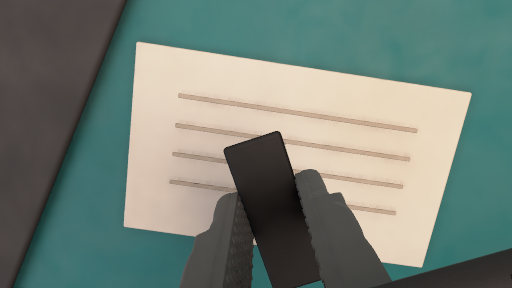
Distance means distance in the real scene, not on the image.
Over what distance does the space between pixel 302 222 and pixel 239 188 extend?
35mm

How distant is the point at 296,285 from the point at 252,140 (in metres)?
0.077

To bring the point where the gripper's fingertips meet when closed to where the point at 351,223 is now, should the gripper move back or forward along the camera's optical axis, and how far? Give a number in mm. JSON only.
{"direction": "back", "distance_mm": 67}

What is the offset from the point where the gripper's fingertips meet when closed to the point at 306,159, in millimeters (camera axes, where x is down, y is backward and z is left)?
(-19, -74, -26)

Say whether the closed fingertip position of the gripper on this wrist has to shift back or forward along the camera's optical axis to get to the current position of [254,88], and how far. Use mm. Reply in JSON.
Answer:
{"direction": "forward", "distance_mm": 62}

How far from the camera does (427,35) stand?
240mm

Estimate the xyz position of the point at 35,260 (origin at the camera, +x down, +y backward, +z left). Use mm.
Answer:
(86, -280, 164)

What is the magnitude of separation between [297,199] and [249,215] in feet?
0.079

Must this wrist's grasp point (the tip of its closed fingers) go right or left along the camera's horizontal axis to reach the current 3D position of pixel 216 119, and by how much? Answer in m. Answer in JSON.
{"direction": "left", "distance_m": 0.035}

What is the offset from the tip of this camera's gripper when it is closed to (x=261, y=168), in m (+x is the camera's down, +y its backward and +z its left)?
(-0.018, 0.009, 0.006)

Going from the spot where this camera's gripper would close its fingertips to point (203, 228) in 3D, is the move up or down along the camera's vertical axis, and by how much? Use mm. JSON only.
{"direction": "down", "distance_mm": 31}

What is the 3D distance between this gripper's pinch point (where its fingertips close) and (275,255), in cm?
2.5

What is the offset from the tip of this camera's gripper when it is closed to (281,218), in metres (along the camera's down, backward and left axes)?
(0.006, 0.003, -0.004)

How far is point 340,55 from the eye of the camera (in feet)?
0.798

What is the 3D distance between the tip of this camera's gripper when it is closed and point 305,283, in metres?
0.044

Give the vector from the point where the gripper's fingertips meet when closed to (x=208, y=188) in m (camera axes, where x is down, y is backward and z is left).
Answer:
(0.001, -0.077, 0.041)

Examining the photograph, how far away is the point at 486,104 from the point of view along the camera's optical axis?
0.250m

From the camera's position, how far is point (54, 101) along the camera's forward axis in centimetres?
24.1

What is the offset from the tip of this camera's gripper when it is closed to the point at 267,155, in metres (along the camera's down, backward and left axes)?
(-0.024, 0.010, 0.003)

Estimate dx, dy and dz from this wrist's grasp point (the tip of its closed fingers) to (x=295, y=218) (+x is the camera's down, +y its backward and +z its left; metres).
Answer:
(0.006, 0.003, -0.010)
